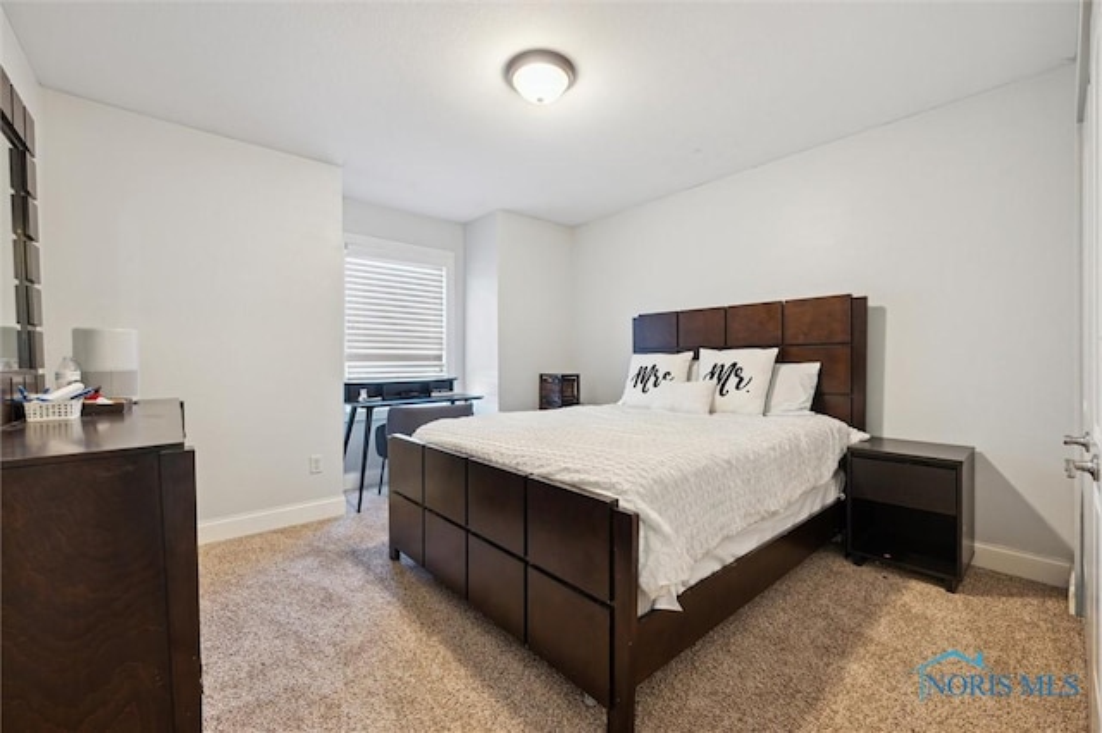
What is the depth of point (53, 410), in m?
1.457
